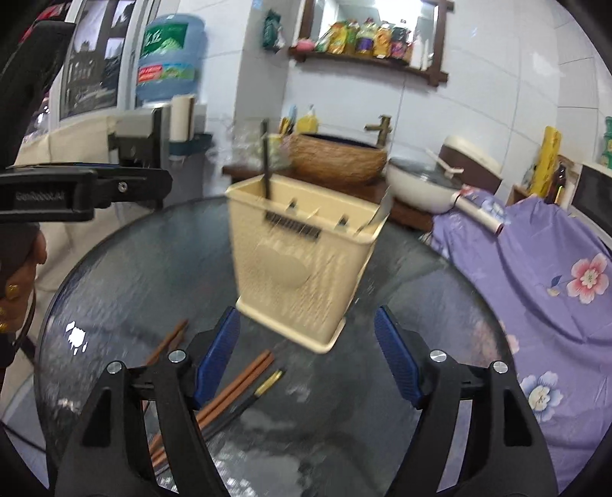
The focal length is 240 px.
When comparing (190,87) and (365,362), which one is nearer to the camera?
(365,362)

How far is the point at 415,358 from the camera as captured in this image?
7.2 cm

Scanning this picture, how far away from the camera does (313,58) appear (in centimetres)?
90.8

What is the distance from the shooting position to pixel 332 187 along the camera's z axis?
0.767 metres

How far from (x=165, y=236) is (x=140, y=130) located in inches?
22.13

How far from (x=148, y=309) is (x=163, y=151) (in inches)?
27.30

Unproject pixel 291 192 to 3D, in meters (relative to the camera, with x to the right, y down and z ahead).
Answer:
(-0.015, -0.060, 0.255)

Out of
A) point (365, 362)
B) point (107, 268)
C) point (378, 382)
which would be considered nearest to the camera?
point (378, 382)

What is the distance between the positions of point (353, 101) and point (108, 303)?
118.4 centimetres

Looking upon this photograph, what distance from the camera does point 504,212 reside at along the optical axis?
56.2cm

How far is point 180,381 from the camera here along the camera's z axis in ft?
0.198

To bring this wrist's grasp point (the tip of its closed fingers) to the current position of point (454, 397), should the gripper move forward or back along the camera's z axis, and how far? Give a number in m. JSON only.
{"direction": "back", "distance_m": 0.080}

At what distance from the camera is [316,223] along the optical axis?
0.178 metres

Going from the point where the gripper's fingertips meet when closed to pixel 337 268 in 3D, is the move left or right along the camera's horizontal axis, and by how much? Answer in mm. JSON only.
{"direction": "right", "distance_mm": 25}

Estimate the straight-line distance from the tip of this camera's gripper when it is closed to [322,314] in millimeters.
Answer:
100

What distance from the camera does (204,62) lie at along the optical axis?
0.702 meters

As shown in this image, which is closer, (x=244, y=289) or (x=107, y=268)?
(x=244, y=289)

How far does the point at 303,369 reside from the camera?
0.230 meters

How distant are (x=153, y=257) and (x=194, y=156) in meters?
0.691

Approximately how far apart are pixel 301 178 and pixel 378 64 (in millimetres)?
685

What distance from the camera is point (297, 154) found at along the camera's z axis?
80.3 cm

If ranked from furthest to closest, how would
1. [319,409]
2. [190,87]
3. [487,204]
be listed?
[190,87] → [487,204] → [319,409]

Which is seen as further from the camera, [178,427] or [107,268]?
[107,268]

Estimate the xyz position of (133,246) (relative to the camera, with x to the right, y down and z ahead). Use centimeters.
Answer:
(-32.5, 0.1, 35.7)

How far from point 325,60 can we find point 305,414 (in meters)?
1.304

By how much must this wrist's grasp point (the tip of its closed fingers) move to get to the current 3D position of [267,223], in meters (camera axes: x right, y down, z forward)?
(-0.034, -0.056, 0.072)

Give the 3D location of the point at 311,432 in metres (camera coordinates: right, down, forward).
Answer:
(0.006, 0.174, 0.170)
